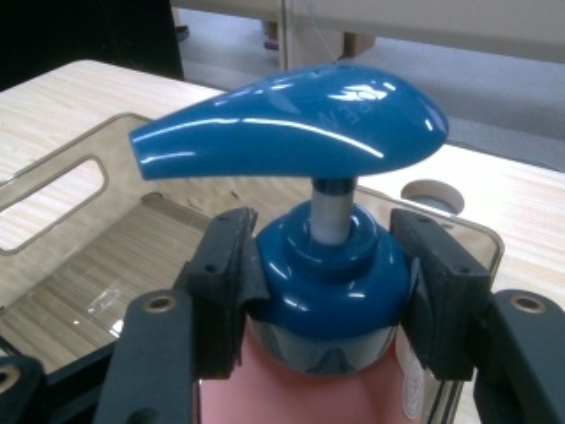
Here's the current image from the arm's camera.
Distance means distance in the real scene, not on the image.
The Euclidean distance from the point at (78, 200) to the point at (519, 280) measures 13.6 in.
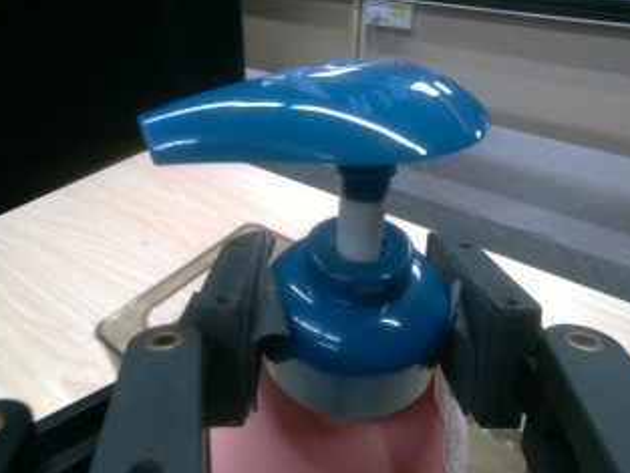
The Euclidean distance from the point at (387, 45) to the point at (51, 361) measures 62.8 in.
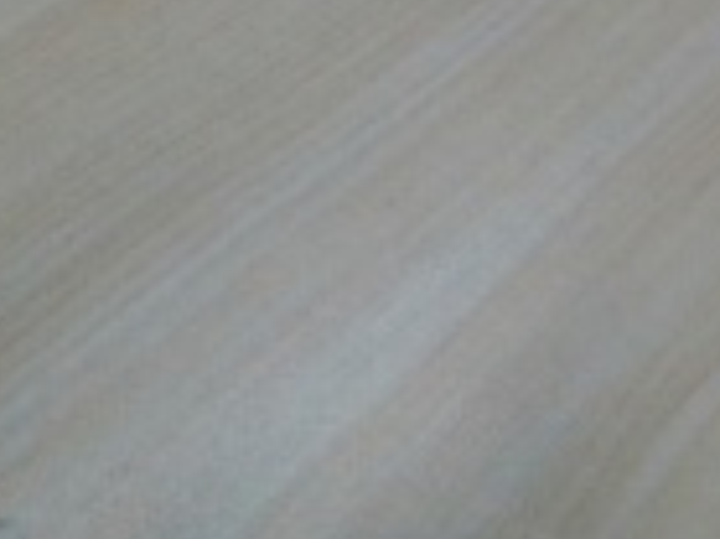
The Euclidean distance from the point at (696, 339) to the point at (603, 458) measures 0.9 in.
